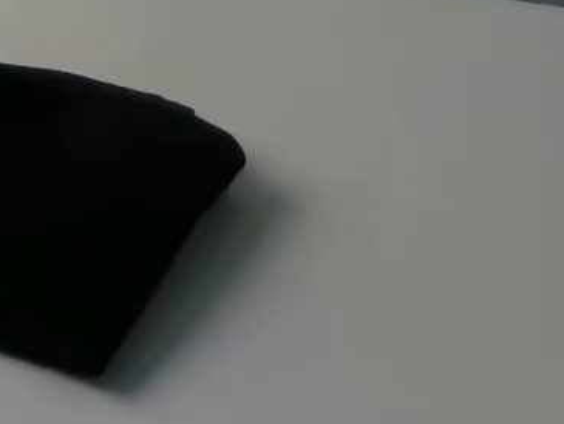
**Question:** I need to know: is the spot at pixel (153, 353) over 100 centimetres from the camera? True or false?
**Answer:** false

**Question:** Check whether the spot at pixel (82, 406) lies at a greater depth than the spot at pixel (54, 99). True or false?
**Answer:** false

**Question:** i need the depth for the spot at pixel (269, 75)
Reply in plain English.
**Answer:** The camera's distance to the spot at pixel (269, 75) comes out to 58.1 centimetres.

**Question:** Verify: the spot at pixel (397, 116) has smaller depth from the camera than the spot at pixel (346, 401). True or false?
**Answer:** false

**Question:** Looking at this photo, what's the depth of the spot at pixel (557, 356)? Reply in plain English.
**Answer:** The camera is separated from the spot at pixel (557, 356) by 45.2 centimetres.

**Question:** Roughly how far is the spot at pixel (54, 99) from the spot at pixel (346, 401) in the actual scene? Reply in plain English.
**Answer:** The direct distance between the spot at pixel (54, 99) and the spot at pixel (346, 401) works out to 23.4 centimetres.

